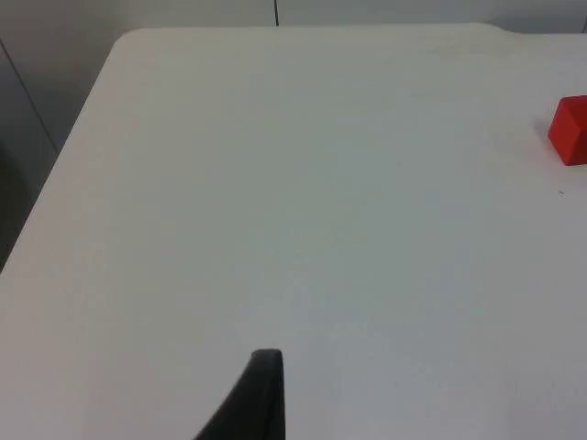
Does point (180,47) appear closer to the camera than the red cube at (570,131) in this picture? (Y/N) N
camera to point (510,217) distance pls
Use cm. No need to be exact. 51 cm
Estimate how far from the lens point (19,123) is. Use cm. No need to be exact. 90 cm
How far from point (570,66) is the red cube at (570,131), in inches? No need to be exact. 7 in
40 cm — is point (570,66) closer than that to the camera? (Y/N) N
